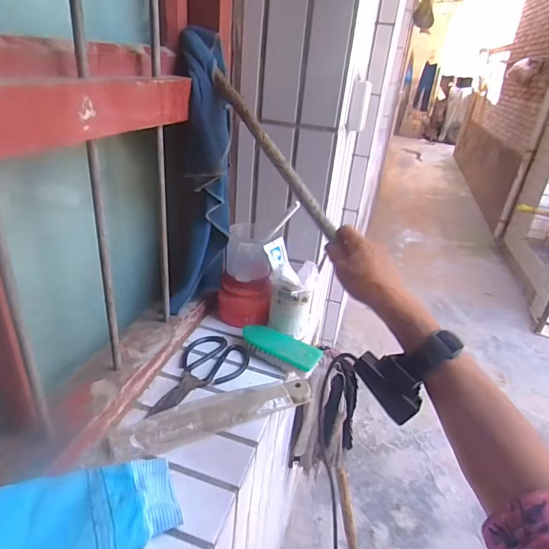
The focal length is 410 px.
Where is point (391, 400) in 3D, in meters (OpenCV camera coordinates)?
(0.108, 0.117, 0.381)

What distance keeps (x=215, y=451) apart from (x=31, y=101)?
17.01 inches

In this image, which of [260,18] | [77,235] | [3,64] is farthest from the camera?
[260,18]

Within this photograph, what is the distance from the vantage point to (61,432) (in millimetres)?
490

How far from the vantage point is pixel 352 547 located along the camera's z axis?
1.236 m

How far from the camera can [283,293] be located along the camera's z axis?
68.3cm

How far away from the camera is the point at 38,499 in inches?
16.17

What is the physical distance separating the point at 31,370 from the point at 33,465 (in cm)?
11.6

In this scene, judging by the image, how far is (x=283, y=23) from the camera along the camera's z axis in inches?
24.70

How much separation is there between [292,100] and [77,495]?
0.614m

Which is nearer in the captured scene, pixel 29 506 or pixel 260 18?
pixel 29 506

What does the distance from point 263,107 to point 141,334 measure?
16.74 inches

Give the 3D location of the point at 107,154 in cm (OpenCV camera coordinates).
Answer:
(-24.5, -17.6, 60.2)

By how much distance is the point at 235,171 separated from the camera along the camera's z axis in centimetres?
74.5

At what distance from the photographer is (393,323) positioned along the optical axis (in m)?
0.399

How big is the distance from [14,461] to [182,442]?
0.184 metres

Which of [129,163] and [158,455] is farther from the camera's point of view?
[129,163]

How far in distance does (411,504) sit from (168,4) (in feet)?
6.573

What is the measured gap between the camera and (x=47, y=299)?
55.9 cm

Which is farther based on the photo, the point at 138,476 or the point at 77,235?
the point at 77,235

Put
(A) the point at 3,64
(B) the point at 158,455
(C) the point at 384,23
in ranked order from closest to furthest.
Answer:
(A) the point at 3,64
(B) the point at 158,455
(C) the point at 384,23

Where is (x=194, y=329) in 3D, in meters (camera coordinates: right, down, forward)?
(-0.144, 0.100, 0.738)

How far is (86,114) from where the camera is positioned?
15.20 inches
